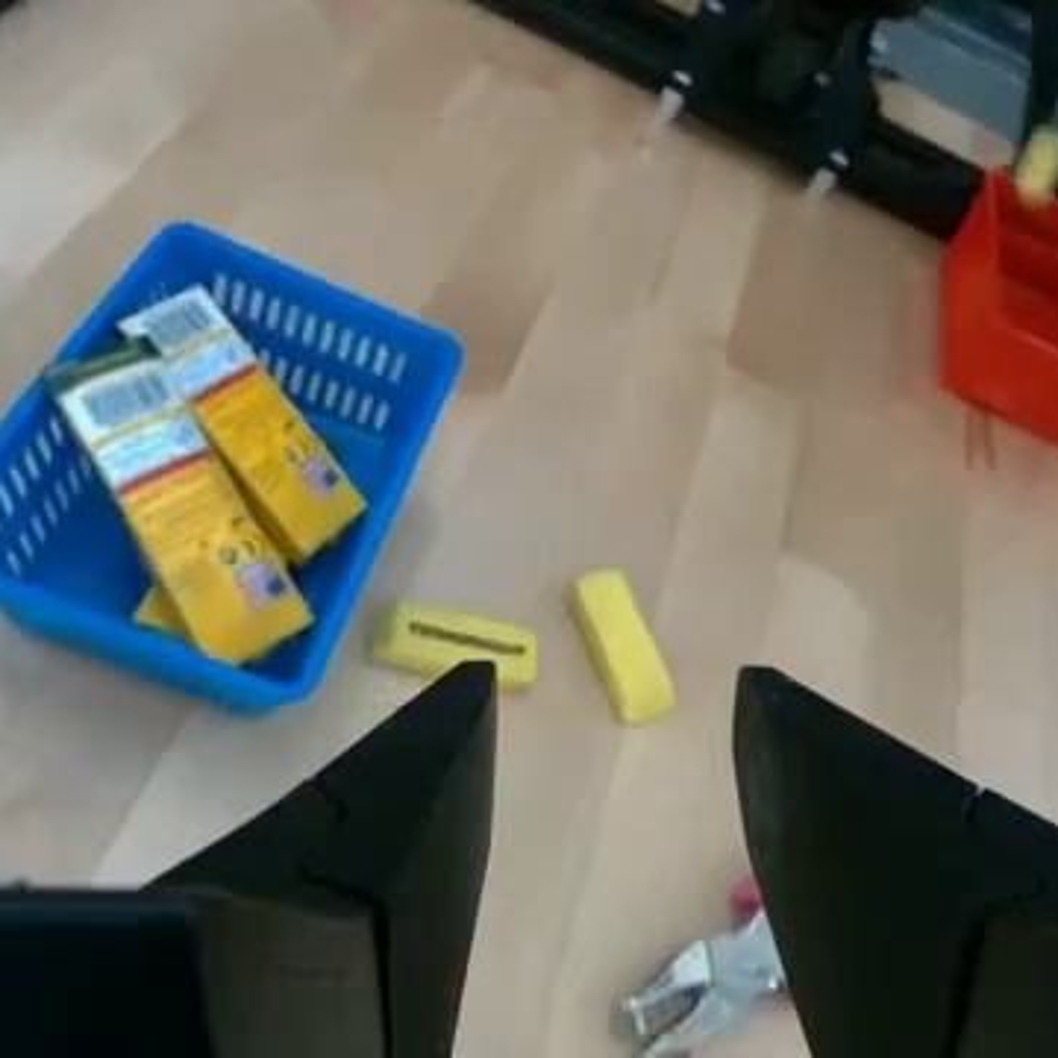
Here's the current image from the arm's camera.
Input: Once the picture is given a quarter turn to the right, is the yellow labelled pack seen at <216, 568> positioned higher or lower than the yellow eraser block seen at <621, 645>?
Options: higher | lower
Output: higher
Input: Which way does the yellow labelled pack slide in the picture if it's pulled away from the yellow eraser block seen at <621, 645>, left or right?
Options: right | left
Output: left
